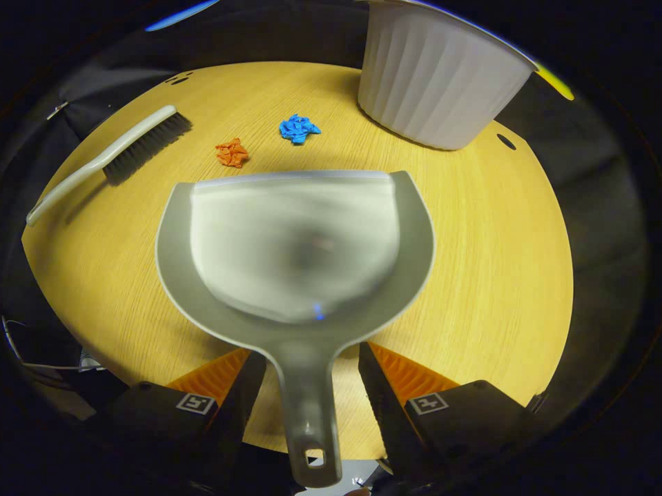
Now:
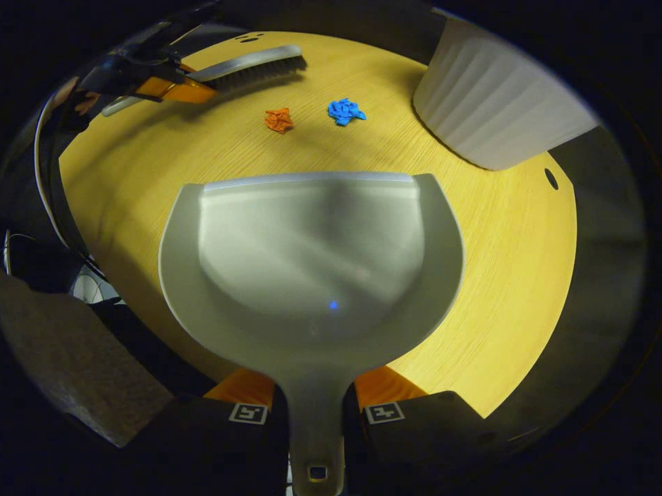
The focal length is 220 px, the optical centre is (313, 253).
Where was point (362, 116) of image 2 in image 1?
[316, 130]
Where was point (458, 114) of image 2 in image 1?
[408, 102]
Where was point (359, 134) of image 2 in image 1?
[320, 149]
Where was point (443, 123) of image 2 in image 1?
[397, 117]
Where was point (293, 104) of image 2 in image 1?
[243, 133]
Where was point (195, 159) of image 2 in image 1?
[155, 213]
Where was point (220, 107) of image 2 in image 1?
[167, 154]
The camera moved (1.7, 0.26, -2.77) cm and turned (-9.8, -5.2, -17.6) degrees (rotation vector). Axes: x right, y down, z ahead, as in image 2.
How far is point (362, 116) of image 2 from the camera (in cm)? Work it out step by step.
In image 1: (316, 130)
Lens distortion: too large to triangulate
Estimated depth ≈ 21.5 cm
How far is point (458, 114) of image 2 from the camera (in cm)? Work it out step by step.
In image 1: (408, 102)
Lens distortion: too large to triangulate
Estimated depth ≈ 15.6 cm
